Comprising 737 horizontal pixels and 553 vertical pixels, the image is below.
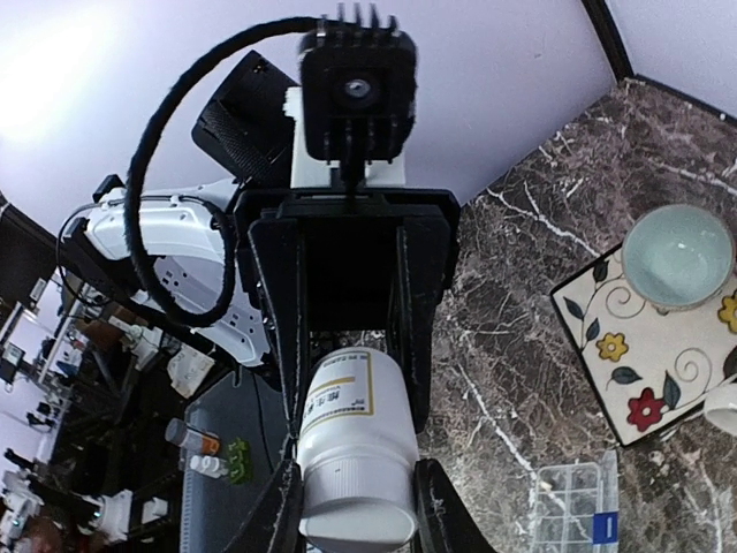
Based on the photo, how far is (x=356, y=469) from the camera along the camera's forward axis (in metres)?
0.083

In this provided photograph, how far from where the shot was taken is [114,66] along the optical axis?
46.1cm

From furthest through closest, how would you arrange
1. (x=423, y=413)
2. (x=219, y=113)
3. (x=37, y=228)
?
(x=37, y=228)
(x=219, y=113)
(x=423, y=413)

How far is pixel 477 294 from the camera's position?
1.739ft

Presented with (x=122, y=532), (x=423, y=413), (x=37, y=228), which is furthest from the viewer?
(x=122, y=532)

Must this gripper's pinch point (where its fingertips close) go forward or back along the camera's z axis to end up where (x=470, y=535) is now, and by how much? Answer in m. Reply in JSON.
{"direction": "back", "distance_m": 0.034}

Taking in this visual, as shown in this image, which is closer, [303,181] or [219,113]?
[303,181]

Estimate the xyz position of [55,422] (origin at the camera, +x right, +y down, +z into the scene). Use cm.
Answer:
(-256.5, 123.0, 251.7)

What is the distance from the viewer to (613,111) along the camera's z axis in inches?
20.28

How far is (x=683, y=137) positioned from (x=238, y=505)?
917 mm

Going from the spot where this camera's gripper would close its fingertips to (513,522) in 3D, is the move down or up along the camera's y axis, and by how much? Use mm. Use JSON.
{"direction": "down", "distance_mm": 196}

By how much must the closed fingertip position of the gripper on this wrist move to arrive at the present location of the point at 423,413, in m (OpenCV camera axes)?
(0.021, -0.007, 0.030)

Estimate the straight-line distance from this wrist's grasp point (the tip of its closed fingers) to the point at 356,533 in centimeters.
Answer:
1.7

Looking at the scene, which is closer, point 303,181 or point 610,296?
point 303,181

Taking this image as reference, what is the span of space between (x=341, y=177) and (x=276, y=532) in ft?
0.443

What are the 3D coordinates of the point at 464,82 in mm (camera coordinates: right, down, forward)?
(171, -312, 565)

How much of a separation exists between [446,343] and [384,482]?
1.496 ft

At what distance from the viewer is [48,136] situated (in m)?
0.494

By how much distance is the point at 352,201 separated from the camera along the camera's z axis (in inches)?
6.53

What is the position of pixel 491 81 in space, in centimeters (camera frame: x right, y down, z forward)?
(21.8, -32.0, 56.7)

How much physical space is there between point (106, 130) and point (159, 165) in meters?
0.111

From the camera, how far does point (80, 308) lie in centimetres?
79.9

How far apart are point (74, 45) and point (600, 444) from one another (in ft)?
2.801

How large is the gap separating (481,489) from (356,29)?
16.82 inches

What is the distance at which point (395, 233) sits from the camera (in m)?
0.161

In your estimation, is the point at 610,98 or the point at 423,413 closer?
the point at 423,413

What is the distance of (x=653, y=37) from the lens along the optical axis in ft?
1.378
